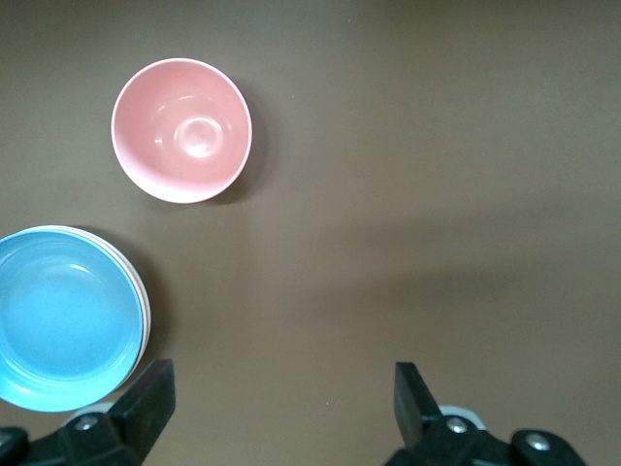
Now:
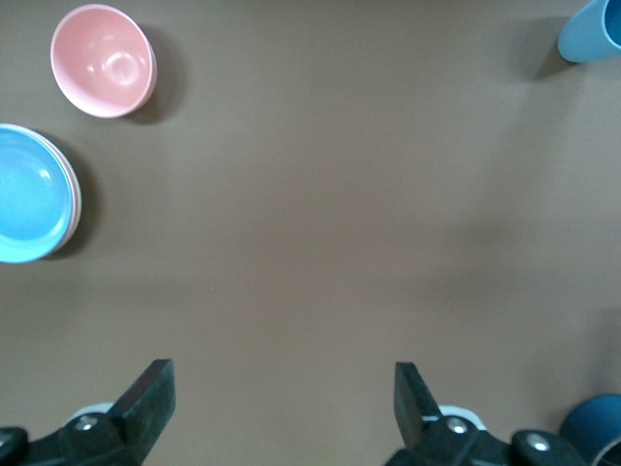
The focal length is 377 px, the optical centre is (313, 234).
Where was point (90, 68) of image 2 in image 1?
[158, 139]
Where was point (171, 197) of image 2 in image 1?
[270, 292]
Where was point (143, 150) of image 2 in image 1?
[229, 236]
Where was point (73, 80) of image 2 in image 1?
[138, 157]
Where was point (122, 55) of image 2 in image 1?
[200, 119]
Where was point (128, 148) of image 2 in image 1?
[209, 235]
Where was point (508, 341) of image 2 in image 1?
out of view
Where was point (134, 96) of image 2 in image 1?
[222, 171]
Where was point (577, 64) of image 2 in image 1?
out of view
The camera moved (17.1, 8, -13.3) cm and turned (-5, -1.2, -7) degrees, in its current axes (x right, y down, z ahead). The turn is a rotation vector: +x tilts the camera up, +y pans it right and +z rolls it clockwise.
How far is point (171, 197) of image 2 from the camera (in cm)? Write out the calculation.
In image 1: (270, 292)
Lens distortion: small
Corrected for the turn = (270, 292) rotated by (5, 1.2, 7) degrees = (274, 254)
Shift in x = 274 - 171 = 103 px
Pixels from centre = 274 - 313 = -39 px
Depth = (focal length · move right - pixels from centre · move ahead) / shift = (377 · 17.1 - (-39) · (-13.3)) / 103 = (6446.7 - 518.7) / 103 = 5928 / 103 = 57.6 cm
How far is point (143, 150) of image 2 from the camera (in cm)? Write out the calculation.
In image 1: (229, 236)
Lens distortion: small
Corrected for the turn = (229, 236) rotated by (5, 1.2, 7) degrees = (239, 193)
Shift in x = 239 - 143 = 96 px
Pixels from centre = 239 - 313 = -74 px
Depth = (focal length · move right - pixels from centre · move ahead) / shift = (377 · 17.1 - (-74) · (-13.3)) / 96 = (6446.7 - 984.2) / 96 = 5462.5 / 96 = 56.9 cm
